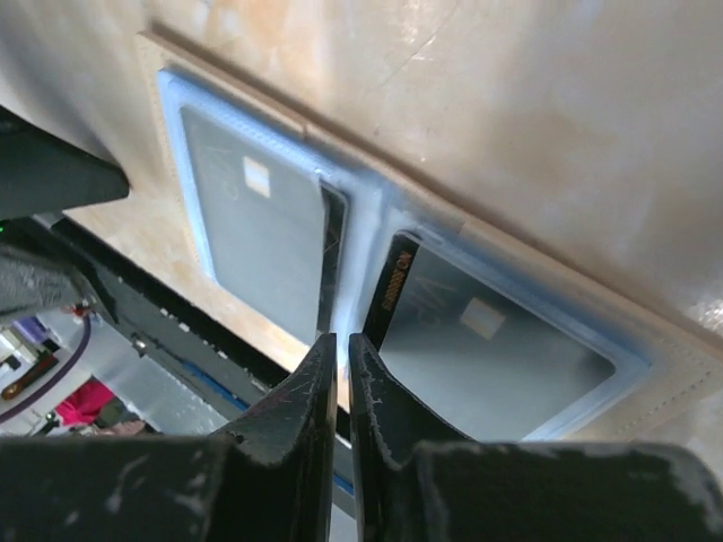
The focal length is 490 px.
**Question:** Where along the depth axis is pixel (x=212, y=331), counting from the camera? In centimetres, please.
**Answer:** 29 cm

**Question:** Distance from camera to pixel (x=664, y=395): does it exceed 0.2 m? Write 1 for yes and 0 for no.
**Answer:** 0

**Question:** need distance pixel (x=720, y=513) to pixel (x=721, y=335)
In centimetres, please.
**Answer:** 7 cm

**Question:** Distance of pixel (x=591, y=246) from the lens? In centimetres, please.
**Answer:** 9 cm

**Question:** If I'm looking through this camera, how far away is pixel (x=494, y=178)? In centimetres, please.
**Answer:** 10 cm

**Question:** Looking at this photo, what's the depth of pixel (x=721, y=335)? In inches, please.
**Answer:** 4 in

